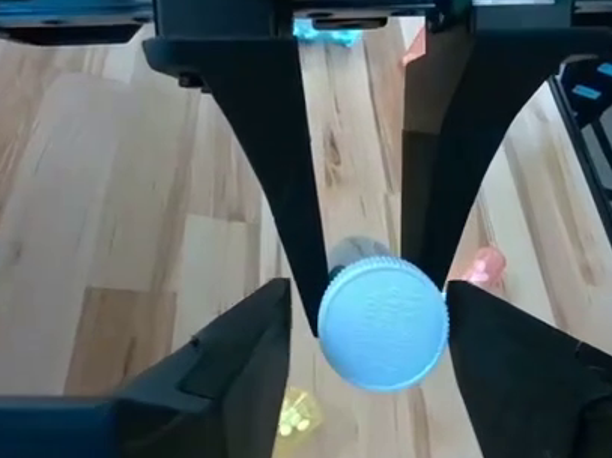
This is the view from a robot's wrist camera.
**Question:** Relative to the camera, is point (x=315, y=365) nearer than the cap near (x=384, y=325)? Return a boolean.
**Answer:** False

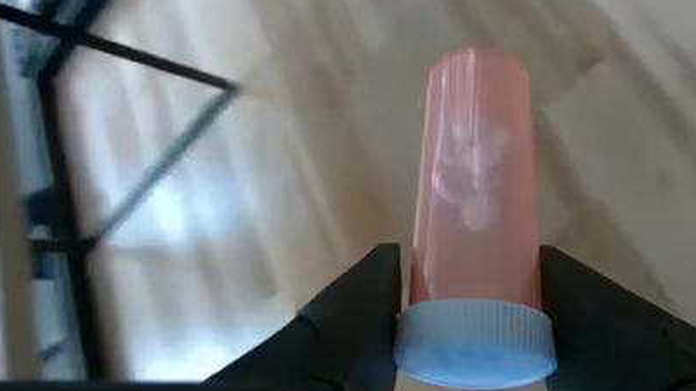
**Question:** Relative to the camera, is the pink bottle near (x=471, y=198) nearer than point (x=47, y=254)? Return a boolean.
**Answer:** True

